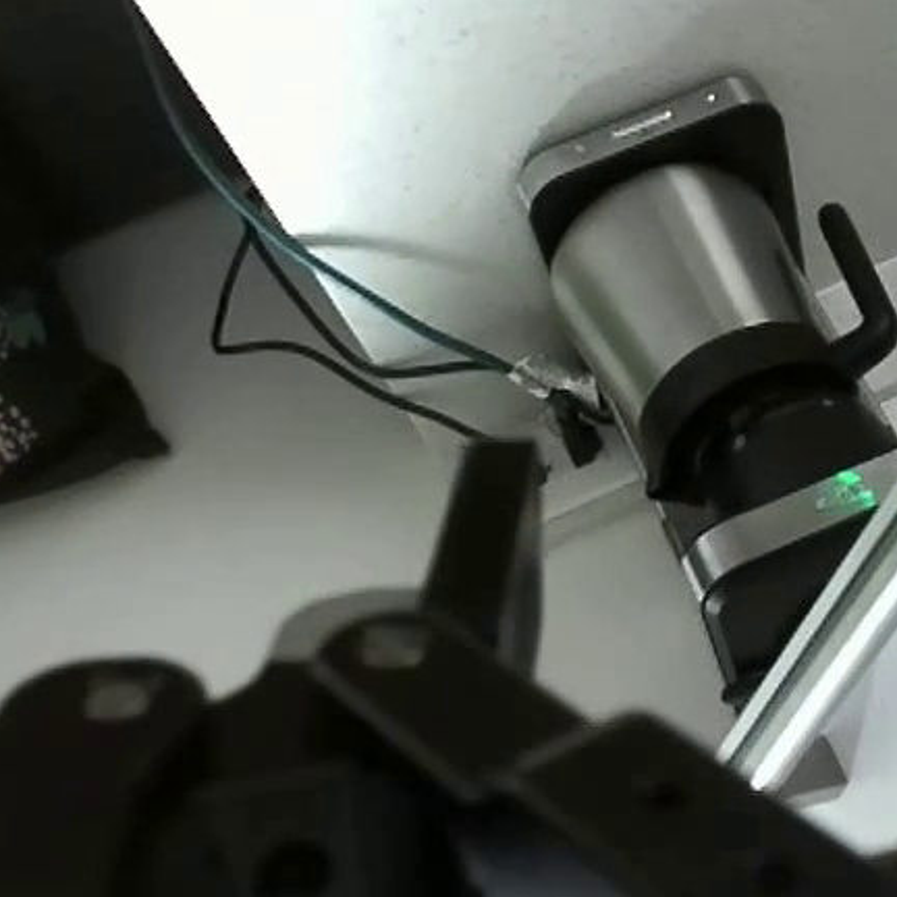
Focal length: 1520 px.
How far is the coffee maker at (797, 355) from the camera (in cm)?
92.7
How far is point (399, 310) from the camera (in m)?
0.99
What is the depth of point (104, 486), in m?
1.24
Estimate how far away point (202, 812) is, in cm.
10.7
